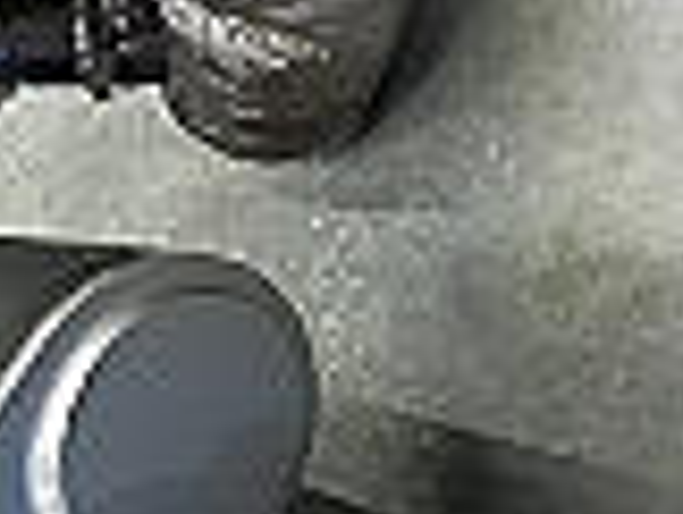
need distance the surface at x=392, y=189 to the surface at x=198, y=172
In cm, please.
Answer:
roughly 25.1 cm
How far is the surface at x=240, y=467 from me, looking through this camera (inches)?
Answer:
12.4 in.
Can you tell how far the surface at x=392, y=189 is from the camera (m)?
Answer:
Around 0.573 m.
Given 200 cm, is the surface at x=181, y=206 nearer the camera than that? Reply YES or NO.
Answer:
YES
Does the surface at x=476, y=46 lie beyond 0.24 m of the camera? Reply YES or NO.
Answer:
YES
